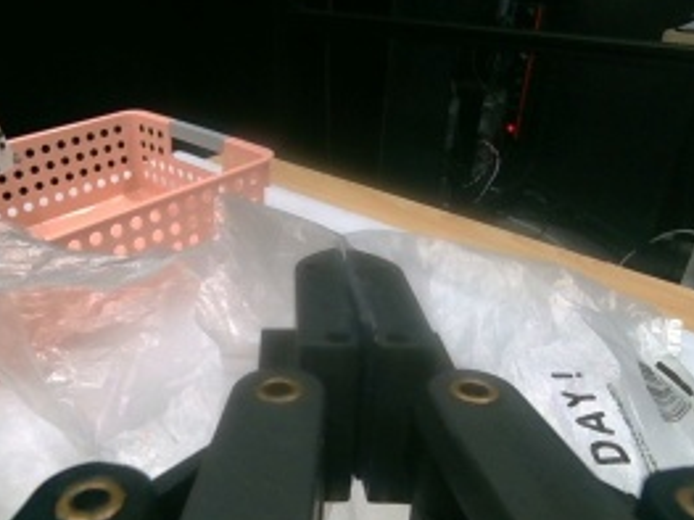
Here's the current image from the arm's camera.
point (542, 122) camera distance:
1910 millimetres
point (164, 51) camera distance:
1247 millimetres
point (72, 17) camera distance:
1043 millimetres
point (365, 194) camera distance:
621 millimetres
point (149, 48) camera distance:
1214 millimetres
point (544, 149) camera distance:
1920 millimetres
